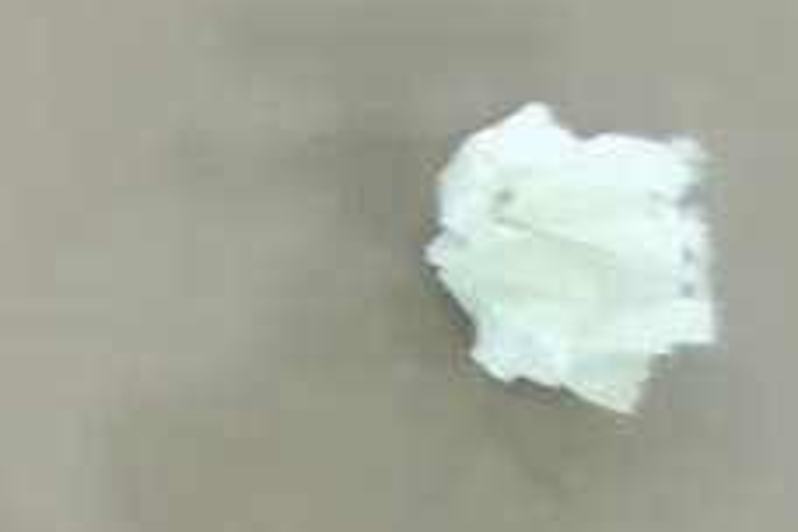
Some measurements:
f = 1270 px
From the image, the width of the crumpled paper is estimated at 6.7 cm.
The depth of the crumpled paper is 28.9 cm.
